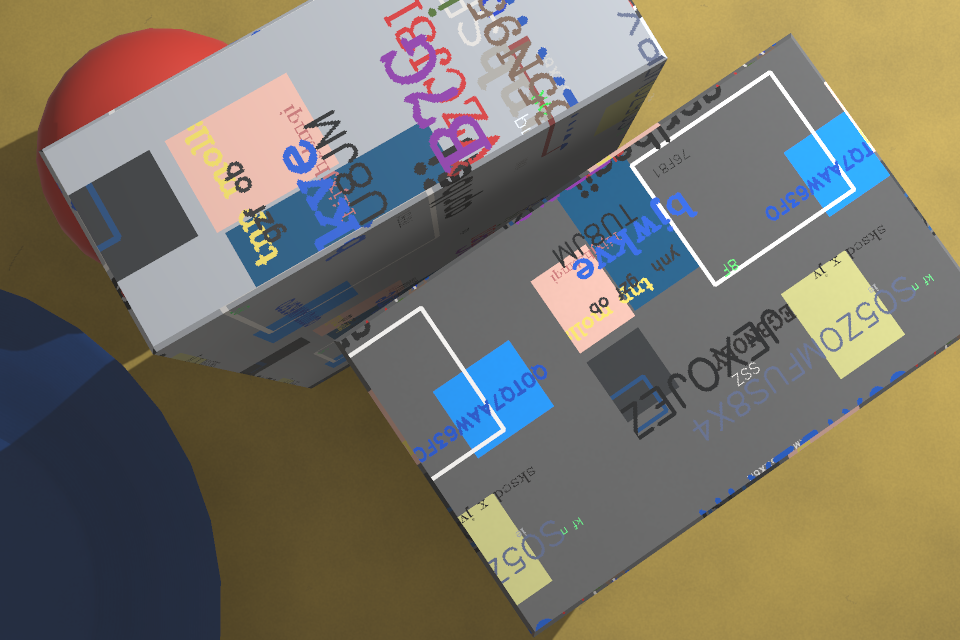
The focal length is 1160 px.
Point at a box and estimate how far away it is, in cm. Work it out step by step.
Position in the image: (342, 164)
Edge pixels: (122, 299), (637, 9)
Apparent size = sqrt((637 - 122)^2 + (299 - 9)^2) = 591 px
Actual size ≈ 9.1 cm
Depth = focal length * actual size / apparent size = 1160 * 9.1 / 591 = 17.9 cm
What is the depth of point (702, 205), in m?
0.199
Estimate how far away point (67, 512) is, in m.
0.346
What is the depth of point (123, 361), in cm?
35.5
